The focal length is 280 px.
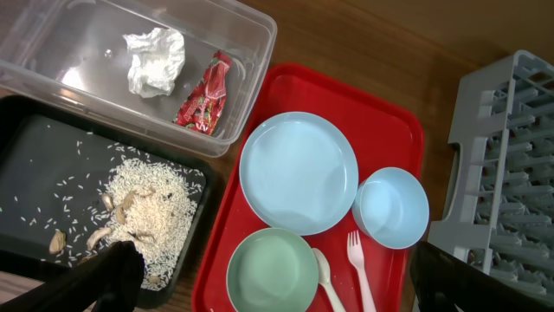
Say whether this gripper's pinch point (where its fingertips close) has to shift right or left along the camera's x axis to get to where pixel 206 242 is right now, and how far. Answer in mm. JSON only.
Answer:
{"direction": "left", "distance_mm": 96}

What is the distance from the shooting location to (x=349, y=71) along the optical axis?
19.86 inches

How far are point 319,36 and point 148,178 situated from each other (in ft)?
1.222

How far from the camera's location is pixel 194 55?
0.431 m

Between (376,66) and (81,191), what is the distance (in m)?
0.511

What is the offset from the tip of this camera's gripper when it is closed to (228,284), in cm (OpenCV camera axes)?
(-6.2, 12.8, 26.0)

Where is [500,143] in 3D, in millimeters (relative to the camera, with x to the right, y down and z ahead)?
(347, -21, 433)

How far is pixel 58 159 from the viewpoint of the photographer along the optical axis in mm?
359

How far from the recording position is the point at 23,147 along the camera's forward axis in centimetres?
35.3

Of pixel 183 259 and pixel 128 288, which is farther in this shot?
pixel 183 259

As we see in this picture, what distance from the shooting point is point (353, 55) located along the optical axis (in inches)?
20.22

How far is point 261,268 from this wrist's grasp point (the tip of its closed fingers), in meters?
0.321

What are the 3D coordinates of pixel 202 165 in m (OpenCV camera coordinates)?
(-0.107, 0.013, 0.401)

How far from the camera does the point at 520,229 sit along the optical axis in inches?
19.36

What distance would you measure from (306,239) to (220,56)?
0.994ft

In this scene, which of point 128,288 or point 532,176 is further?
point 532,176

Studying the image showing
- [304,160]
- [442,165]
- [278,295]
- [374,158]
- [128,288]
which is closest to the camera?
[128,288]

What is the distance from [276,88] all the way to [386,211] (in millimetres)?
269

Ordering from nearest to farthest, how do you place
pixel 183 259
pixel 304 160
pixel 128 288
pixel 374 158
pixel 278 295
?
pixel 128 288 < pixel 183 259 < pixel 278 295 < pixel 304 160 < pixel 374 158

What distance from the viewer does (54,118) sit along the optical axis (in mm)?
367

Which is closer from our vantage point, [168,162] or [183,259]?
[183,259]

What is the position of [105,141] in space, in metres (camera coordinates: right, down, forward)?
(-0.234, -0.020, 0.378)

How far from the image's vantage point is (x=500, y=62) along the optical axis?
1.597ft

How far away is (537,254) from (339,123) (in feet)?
1.229

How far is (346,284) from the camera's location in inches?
16.41

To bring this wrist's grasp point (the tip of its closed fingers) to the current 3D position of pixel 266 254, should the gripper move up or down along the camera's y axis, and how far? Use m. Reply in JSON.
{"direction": "down", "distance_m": 0.104}

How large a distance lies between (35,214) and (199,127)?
0.738ft
